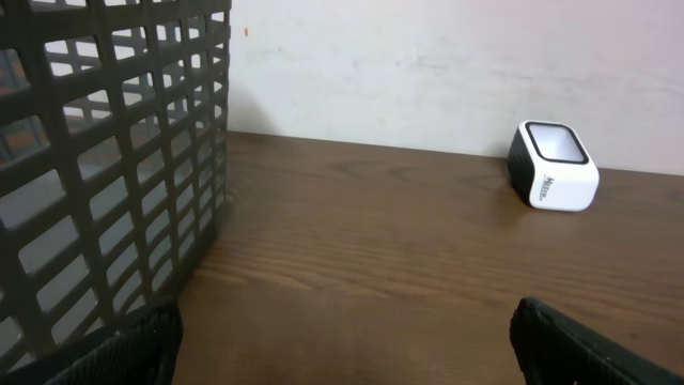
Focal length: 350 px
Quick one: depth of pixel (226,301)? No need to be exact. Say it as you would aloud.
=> Thirty centimetres
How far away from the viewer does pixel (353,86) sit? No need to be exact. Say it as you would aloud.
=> Fifty-four centimetres
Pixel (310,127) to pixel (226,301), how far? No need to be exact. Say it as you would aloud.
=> Thirty-four centimetres
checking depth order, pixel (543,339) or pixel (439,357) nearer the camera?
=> Pixel (543,339)
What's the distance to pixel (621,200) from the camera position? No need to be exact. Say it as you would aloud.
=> Fifty-one centimetres
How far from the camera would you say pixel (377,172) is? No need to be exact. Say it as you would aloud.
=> Fifty-two centimetres
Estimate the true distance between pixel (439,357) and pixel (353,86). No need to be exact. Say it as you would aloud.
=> Forty centimetres
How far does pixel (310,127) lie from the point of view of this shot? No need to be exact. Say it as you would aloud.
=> Fifty-seven centimetres
